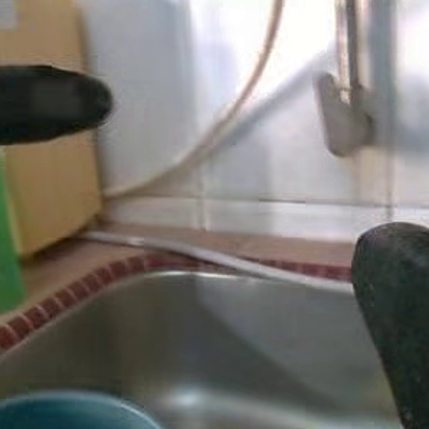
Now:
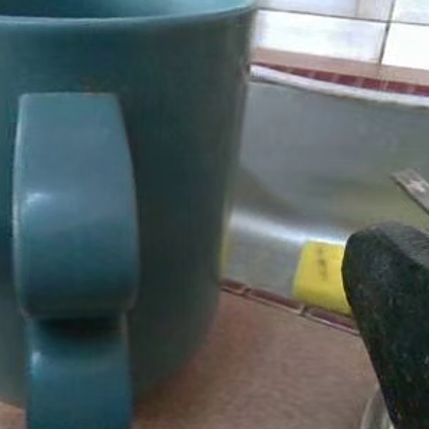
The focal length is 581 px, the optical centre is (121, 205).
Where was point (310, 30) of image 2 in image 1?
[316, 217]
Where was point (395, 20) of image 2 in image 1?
[395, 205]
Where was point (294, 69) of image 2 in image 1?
[304, 266]
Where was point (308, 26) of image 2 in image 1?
[314, 214]
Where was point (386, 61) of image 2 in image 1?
hidden
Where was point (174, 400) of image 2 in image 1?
out of view
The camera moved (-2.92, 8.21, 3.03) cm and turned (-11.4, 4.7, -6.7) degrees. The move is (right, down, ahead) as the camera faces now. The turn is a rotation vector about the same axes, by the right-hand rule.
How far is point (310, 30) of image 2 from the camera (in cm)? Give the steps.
Same point in image 1: (316, 217)
Lens distortion: small
Corrected for the turn = (316, 217) rotated by (11.4, -4.7, 6.7) degrees = (270, 121)
Disparity in y = 121 - 30 = 91 px
Pixels from centre = 121 - 205 = -84 px
Depth = (focal length * move down - pixels from centre * move ahead) / disparity = (581 * 8.21 - (-84) * 3.03) / 91 = (4770.01 - (-254.52)) / 91 = 5024.53 / 91 = 55.2 cm
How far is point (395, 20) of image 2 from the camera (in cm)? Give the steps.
Same point in image 1: (395, 205)
Lens distortion: small
Corrected for the turn = (395, 205) rotated by (11.4, -4.7, 6.7) degrees = (347, 119)
Disparity in y = 119 - 20 = 99 px
Pixels from centre = 119 - 205 = -86 px
Depth = (focal length * move down - pixels from centre * move ahead) / disparity = (581 * 8.21 - (-86) * 3.03) / 99 = (4770.01 - (-260.58)) / 99 = 5030.59 / 99 = 50.8 cm
